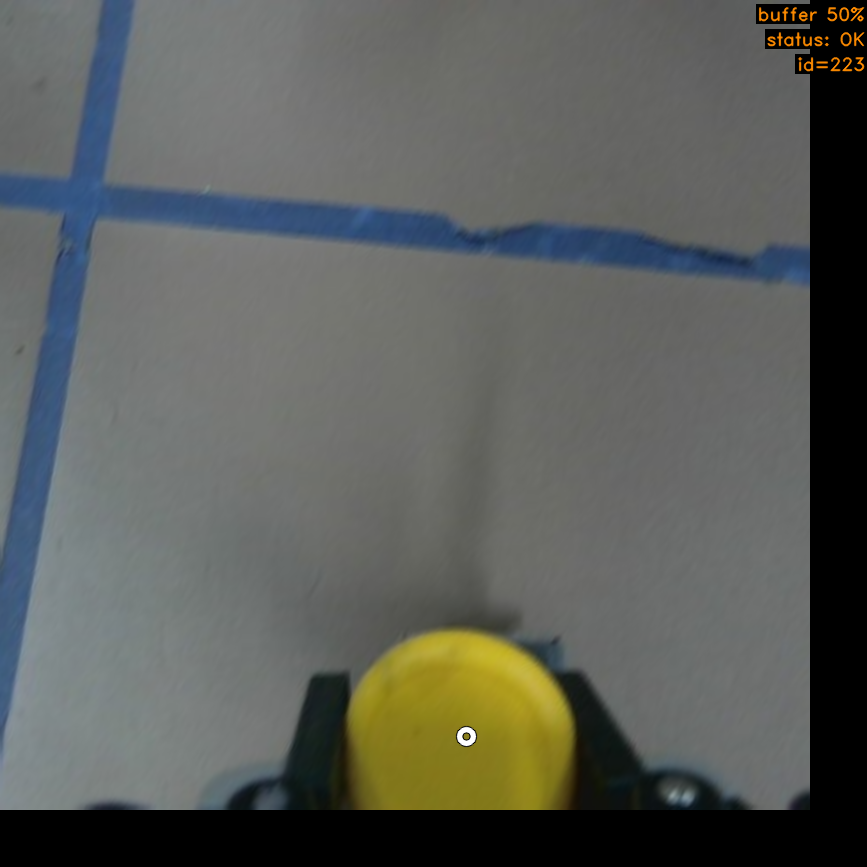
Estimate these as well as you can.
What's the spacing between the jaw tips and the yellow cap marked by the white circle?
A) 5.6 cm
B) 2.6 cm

B

